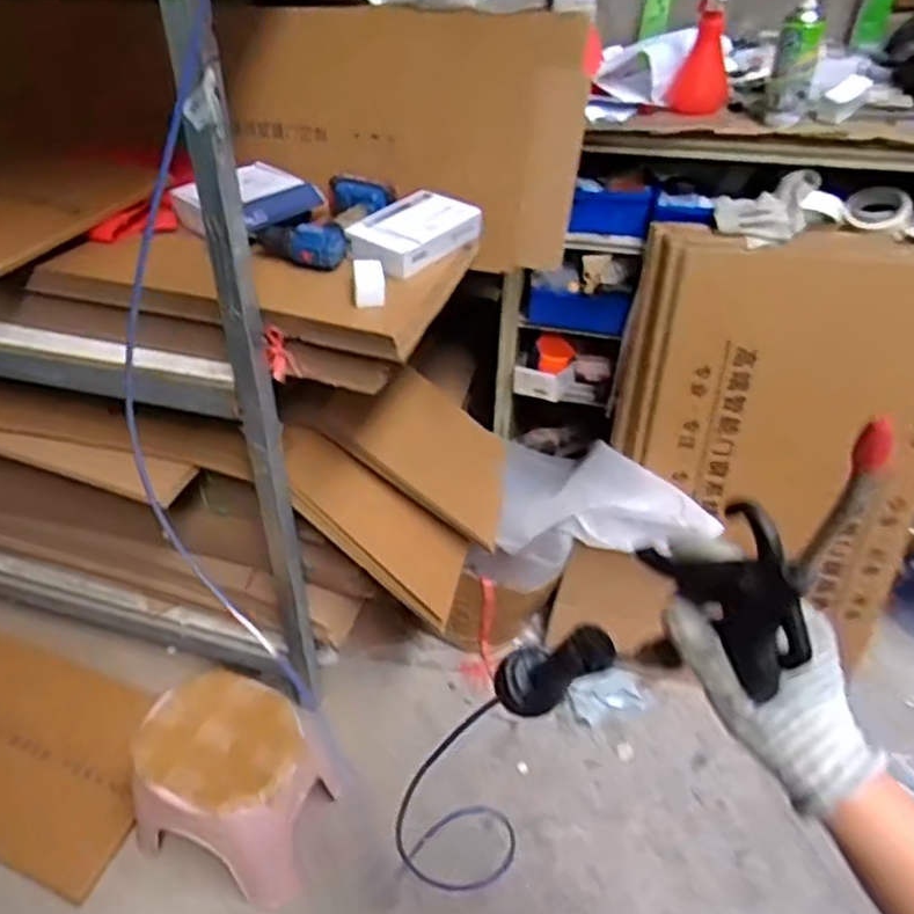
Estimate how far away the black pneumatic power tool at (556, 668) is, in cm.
74.4
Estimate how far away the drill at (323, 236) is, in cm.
125.8
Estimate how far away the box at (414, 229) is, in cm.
124.4
